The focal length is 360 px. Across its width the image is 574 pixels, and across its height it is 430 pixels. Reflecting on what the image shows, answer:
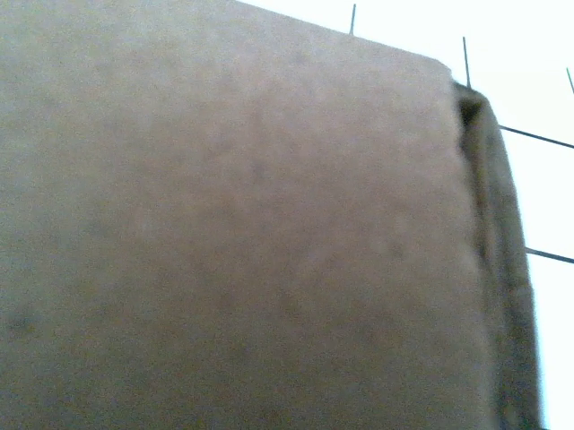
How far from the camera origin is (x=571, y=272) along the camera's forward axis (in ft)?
0.71

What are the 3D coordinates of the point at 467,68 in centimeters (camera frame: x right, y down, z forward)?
(14.8, -12.3, 28.6)

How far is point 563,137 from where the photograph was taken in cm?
27.1

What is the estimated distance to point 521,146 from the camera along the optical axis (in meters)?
0.26

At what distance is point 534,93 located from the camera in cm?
28.8

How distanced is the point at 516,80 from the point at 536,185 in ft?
0.35

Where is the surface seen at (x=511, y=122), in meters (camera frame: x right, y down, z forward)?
(0.172, -0.074, 0.268)

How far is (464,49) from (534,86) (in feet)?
0.22

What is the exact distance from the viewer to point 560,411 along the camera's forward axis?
0.18 metres

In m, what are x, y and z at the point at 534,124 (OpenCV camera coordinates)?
(0.191, -0.073, 0.271)

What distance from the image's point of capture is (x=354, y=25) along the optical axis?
283 millimetres

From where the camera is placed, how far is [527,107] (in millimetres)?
279

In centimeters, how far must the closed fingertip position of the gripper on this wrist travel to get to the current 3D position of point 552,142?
28.3

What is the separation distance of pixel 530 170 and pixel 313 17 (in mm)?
198

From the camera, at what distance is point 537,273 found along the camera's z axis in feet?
0.70

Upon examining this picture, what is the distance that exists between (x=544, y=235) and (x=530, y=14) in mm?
242

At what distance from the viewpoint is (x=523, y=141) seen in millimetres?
261

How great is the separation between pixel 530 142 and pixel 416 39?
0.397 ft

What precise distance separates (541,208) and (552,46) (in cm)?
19.1
